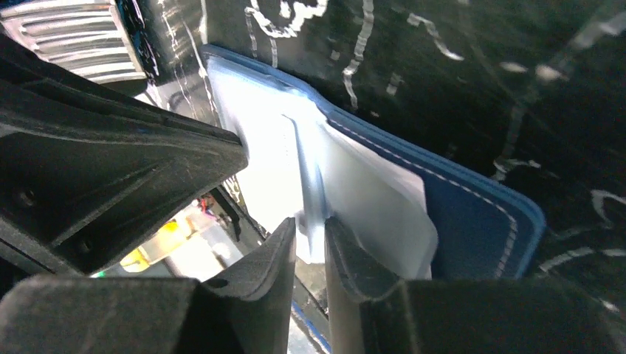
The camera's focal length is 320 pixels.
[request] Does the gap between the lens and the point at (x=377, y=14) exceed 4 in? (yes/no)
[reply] No
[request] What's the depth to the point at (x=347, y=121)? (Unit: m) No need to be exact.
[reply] It's 0.10 m away.
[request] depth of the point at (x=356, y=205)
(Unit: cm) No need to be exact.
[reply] 12 cm from the camera.
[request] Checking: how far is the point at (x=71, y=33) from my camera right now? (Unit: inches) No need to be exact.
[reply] The depth is 9 in.
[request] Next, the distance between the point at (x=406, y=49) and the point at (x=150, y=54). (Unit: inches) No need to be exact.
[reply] It's about 10 in.
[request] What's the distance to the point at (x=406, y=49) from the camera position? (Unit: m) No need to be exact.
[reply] Looks like 0.07 m.
